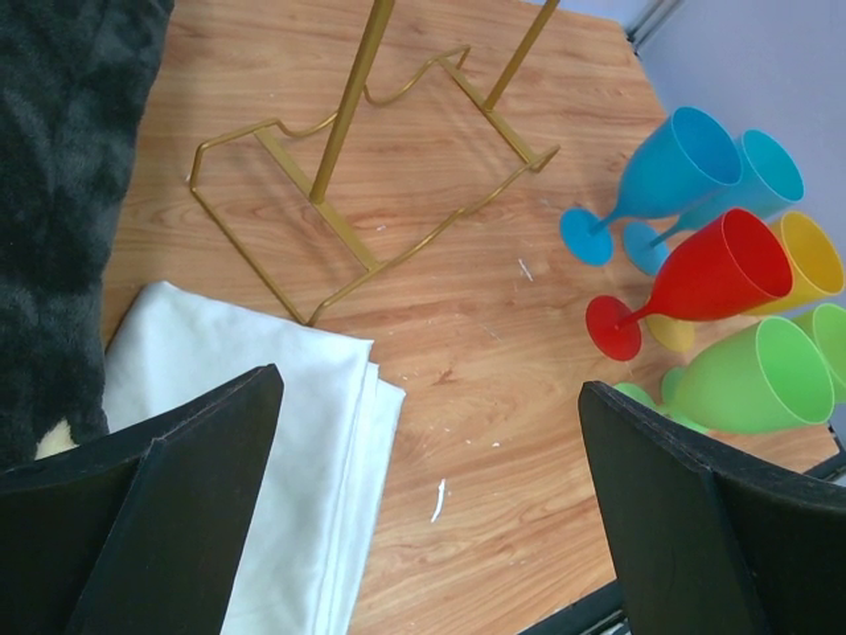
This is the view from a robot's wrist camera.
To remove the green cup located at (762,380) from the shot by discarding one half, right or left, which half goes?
Right
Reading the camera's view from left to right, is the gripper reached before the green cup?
Yes
